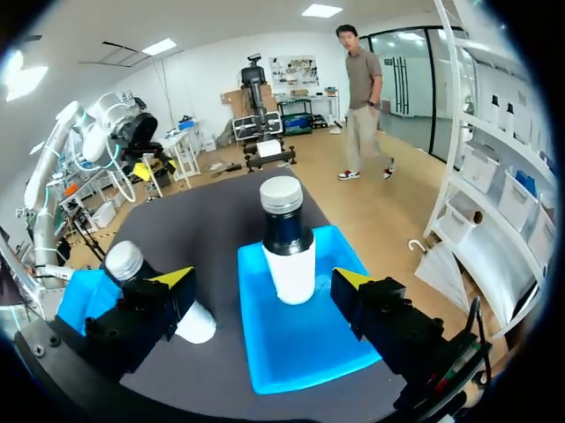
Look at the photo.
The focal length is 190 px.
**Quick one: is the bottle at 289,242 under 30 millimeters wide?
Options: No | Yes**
No

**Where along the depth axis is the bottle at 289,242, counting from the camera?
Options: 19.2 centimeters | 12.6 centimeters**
19.2 centimeters

